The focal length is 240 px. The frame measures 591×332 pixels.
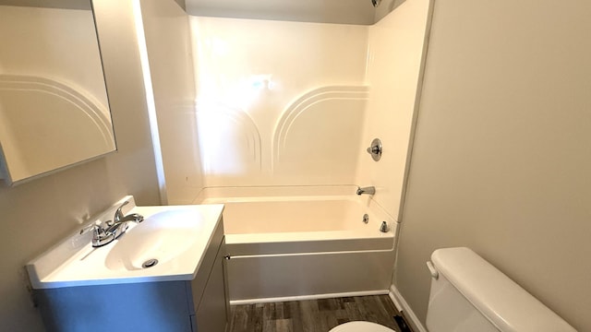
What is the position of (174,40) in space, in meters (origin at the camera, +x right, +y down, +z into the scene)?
(-0.82, -0.85, 1.61)

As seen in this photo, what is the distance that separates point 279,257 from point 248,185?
2.91 feet

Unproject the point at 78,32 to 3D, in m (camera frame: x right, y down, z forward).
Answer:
(-0.79, -0.49, 0.87)

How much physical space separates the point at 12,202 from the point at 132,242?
438 mm

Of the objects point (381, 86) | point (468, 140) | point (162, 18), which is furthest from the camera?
point (381, 86)

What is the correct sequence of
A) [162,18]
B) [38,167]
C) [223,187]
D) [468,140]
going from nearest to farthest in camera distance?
[38,167]
[468,140]
[162,18]
[223,187]

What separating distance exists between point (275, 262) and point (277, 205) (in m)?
0.73

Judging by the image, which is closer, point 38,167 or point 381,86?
point 38,167

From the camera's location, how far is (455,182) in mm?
1154

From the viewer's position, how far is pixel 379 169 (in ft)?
6.18

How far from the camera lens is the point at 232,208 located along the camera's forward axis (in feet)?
7.23

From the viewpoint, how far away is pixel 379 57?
1.88m

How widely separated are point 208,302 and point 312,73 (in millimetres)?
1836

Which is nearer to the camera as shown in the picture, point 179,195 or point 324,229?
point 179,195

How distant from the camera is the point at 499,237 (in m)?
0.93

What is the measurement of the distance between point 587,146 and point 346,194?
1.79 m

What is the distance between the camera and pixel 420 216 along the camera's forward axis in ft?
4.68

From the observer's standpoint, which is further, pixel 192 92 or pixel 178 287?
pixel 192 92

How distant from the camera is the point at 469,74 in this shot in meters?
1.07

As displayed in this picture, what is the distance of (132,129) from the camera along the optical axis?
3.99 ft

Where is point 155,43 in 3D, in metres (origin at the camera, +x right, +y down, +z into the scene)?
(-0.80, -0.70, 1.36)

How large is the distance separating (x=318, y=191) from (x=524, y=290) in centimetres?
167

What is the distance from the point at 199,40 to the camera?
1.93m
